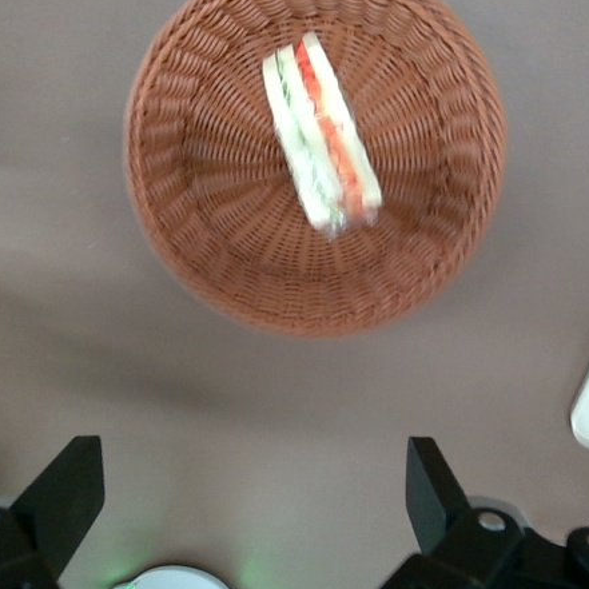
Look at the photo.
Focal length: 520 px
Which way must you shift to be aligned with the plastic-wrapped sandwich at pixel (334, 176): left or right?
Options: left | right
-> right
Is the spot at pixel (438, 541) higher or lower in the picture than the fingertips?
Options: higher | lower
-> lower
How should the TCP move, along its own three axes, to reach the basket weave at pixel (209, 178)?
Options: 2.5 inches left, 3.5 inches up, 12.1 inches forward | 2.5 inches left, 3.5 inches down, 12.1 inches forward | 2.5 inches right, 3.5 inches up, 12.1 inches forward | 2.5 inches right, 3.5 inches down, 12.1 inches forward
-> 2.5 inches left, 3.5 inches up, 12.1 inches forward
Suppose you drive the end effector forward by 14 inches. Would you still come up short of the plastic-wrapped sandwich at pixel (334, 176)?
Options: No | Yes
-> No
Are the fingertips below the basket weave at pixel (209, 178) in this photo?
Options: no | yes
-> yes
